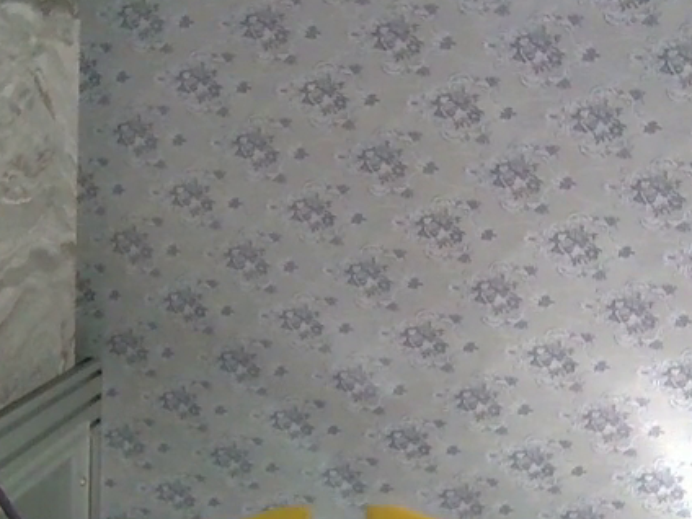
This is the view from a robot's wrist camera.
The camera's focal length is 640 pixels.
<question>the depth at the surface at 70,296, in centimeters? Leave out the unit.</question>
<answer>63.7</answer>
<question>Find the depth of the surface at 668,281. In centimeters, please. Leave out the unit.</question>
<answer>62.1</answer>
<question>What depth would a depth sensor at the camera report for the surface at 526,286, in centimeters? Leave out the unit.</question>
<answer>64.1</answer>
<question>Tell me how far into the scene the surface at 270,385 sits, measured from the camera. In centimeters, please. Leave out the unit.</question>
<answer>69.6</answer>
<question>From the camera, how far is the surface at 270,443, in centimeters? Leave out the unit.</question>
<answer>70.8</answer>
<question>Let me know the depth of the surface at 204,403. In centimeters, please. Leave out the unit.</question>
<answer>71.1</answer>
<question>Please tell me the depth of the surface at 268,12 as seen from the camera. In centimeters, please. Leave out the unit.</question>
<answer>63.5</answer>
<question>Estimate, in the real 3D scene, the distance from the surface at 204,403 to the surface at 70,296. In centimeters, please. Leave out the unit.</question>
<answer>18.8</answer>
